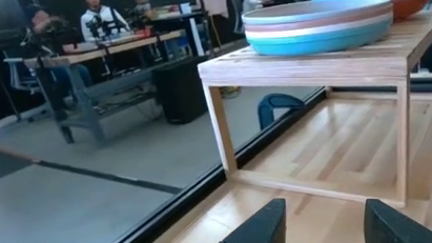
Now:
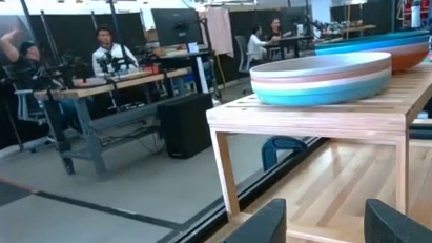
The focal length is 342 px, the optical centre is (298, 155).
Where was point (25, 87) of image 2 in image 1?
[15, 55]
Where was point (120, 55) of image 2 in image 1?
[110, 18]
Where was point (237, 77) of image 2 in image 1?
[232, 39]
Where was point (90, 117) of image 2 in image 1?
[84, 84]
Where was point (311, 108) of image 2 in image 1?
[307, 57]
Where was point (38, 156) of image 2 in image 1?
[36, 126]
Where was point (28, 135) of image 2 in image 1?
[24, 104]
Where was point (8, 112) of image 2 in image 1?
[1, 81]
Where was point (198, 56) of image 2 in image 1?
[191, 17]
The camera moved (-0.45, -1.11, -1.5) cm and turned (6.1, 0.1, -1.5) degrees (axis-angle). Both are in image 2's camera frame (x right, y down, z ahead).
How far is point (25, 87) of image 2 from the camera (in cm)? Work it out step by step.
In image 1: (15, 55)
Lens distortion: too large to triangulate
Depth by eye ~ 358.2 cm
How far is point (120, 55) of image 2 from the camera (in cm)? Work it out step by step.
In image 1: (110, 18)
Lens distortion: small
Without the rotation = (110, 18) rotated by (-6.1, -0.1, 1.5) degrees = (119, 54)
Disparity in x = 119 - 120 = -1 px, too small to triangulate
Depth by eye ~ 372.3 cm
